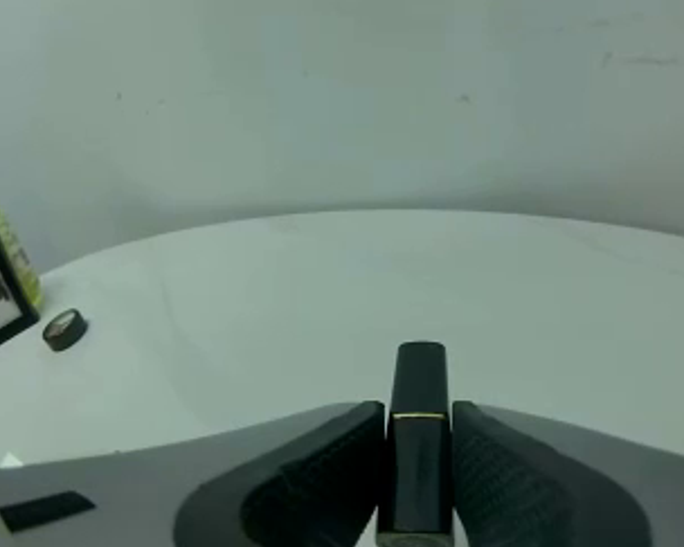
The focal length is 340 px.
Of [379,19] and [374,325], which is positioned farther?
[379,19]

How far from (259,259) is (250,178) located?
0.488ft

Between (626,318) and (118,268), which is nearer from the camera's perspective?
(626,318)

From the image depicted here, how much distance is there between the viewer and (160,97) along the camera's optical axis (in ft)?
1.475

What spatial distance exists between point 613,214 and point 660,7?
0.249m

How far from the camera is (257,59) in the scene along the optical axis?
374mm

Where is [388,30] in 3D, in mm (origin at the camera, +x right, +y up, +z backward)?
(39, 258, -308)

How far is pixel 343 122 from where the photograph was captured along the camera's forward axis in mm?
386

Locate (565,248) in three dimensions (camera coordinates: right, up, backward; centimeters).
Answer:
(21.0, 2.0, -27.6)

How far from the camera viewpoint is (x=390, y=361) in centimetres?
23.2

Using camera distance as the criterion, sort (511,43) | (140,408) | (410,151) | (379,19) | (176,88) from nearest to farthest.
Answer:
(140,408) < (511,43) < (379,19) < (410,151) < (176,88)

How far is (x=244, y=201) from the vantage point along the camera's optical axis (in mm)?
502

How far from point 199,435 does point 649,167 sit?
507mm

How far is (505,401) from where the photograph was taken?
0.182 meters

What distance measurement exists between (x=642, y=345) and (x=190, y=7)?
1.939 ft

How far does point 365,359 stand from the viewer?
23.9 cm

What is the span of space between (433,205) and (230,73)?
31.2cm

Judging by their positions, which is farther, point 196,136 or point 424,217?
point 196,136

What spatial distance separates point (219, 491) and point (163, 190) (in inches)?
23.06

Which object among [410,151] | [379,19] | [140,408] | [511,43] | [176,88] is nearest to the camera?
[140,408]

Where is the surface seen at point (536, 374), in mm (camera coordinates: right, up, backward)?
(119, -67, -188)

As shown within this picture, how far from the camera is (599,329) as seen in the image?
19.6 centimetres

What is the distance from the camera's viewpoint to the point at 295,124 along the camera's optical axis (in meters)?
0.408
